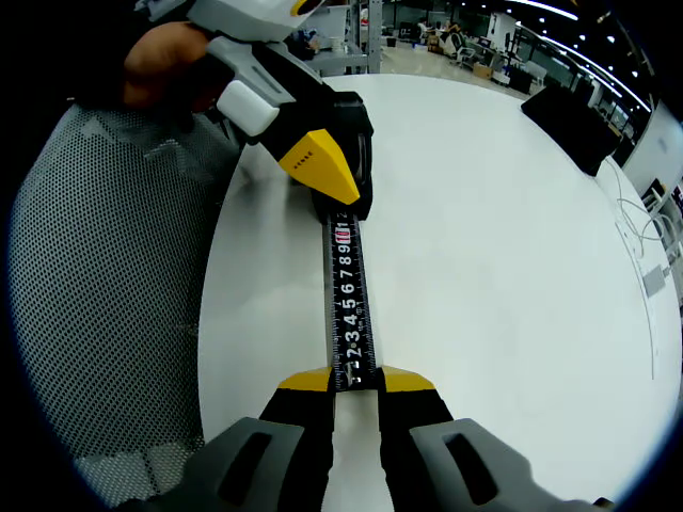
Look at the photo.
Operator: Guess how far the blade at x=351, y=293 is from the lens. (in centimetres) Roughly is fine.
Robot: 14
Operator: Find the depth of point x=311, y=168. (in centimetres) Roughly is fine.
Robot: 11
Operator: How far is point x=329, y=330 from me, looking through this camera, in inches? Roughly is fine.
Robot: 5
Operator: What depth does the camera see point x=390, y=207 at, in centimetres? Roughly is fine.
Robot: 18
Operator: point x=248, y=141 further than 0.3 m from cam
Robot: No.
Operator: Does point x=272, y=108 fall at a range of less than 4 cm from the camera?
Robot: No.
